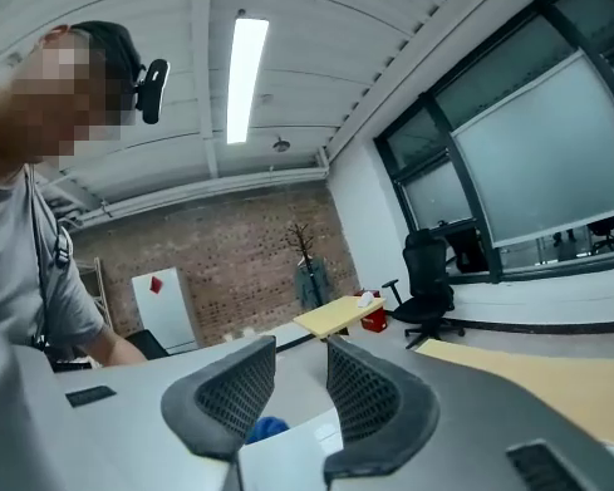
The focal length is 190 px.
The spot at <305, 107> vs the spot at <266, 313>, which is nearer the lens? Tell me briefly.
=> It looks like the spot at <305, 107> is nearer.
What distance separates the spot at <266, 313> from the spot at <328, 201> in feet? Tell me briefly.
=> roughly 7.1 ft
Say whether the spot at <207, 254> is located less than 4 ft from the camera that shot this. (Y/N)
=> N
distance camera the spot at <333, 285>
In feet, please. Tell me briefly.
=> Its depth is about 9.9 ft.
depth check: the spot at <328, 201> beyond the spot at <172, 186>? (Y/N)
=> Y
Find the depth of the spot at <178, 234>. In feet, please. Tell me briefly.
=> Its depth is about 8.0 ft.
